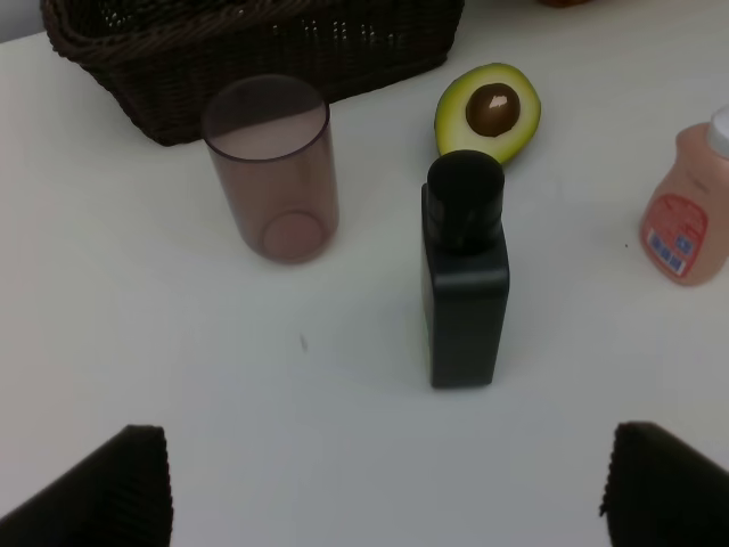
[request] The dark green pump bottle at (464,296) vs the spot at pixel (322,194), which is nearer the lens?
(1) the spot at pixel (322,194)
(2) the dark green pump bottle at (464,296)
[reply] 2
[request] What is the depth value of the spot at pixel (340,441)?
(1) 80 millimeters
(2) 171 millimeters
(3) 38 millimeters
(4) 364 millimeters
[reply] 4
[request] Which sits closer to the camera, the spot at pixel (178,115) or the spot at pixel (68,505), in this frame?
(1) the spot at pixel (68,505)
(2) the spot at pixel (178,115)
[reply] 1
